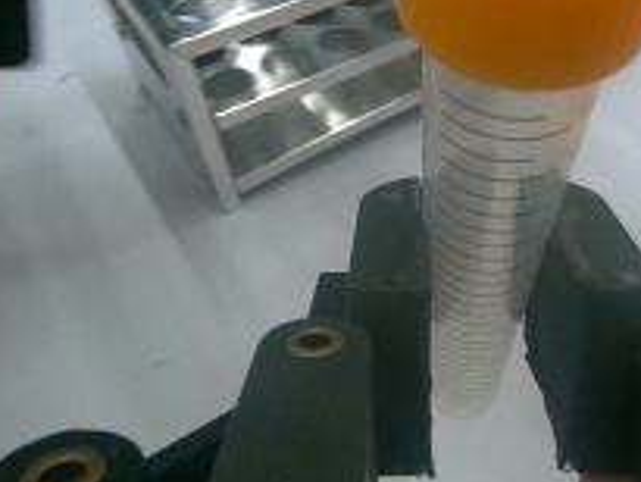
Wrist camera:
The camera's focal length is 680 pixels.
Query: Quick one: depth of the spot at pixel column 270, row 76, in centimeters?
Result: about 24.7 cm
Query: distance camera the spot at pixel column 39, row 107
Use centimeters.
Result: about 33.1 cm
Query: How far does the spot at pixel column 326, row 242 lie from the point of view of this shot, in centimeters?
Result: about 25.0 cm
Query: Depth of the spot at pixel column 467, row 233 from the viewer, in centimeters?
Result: about 6.8 cm
